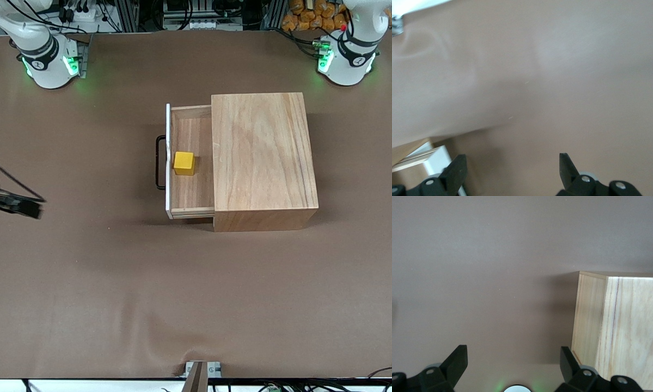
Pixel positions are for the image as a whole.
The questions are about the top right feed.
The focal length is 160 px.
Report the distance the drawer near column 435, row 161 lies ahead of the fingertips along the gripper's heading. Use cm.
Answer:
Approx. 24.6 cm.
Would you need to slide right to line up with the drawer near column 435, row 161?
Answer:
no
